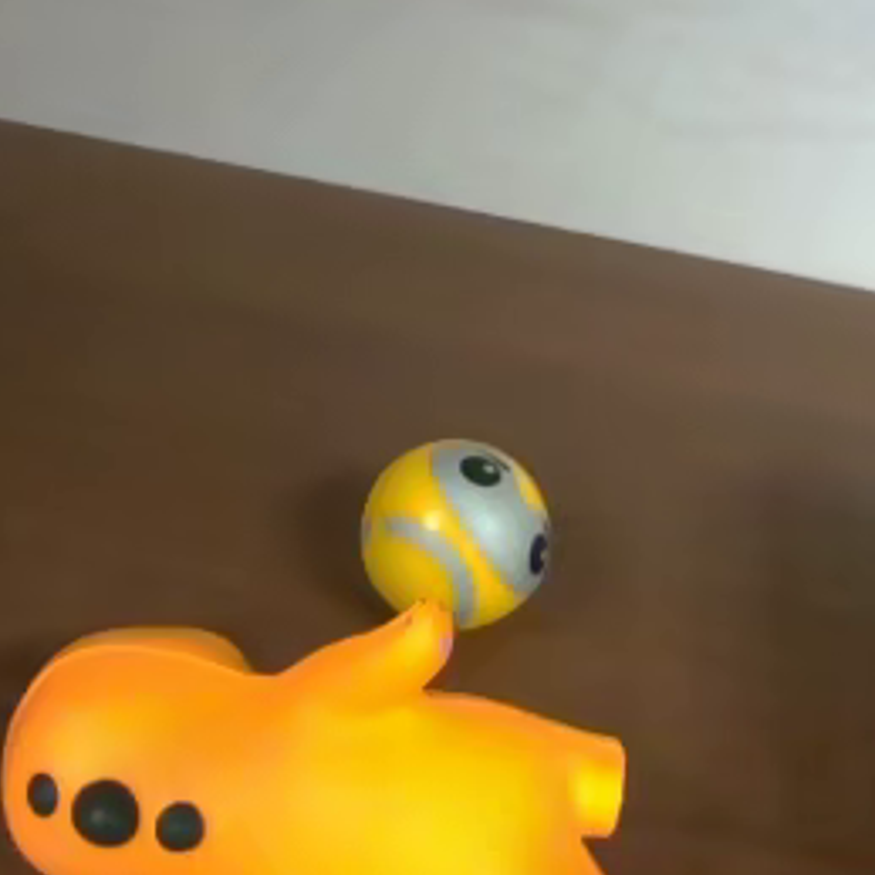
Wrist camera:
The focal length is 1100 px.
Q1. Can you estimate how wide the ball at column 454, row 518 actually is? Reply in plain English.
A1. The estimated width of the ball at column 454, row 518 is 54 millimetres.

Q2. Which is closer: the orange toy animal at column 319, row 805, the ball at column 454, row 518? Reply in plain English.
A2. When the orange toy animal at column 319, row 805 and the ball at column 454, row 518 are compared by distance to the camera, the closer is the orange toy animal.

